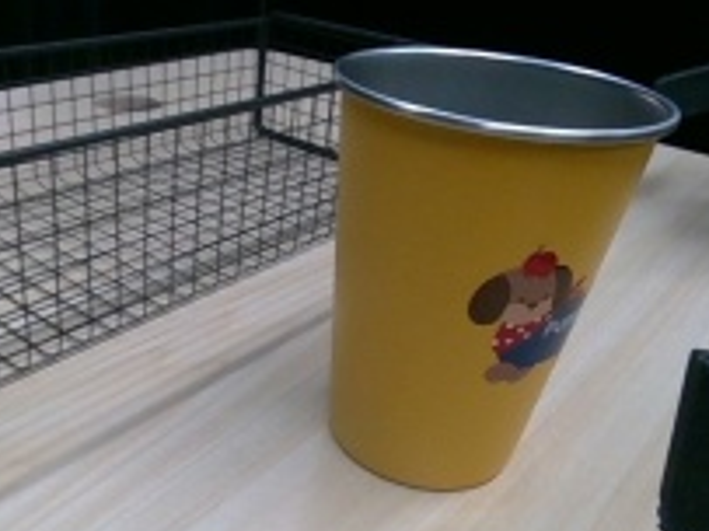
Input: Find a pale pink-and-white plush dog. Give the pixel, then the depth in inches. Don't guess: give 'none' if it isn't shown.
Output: none
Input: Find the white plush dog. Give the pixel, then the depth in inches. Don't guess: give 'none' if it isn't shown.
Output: none
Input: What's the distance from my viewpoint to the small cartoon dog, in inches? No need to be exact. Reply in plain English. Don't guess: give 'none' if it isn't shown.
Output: The small cartoon dog sits about 8 inches away.
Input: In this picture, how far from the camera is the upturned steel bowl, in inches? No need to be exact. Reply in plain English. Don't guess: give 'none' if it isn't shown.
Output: none
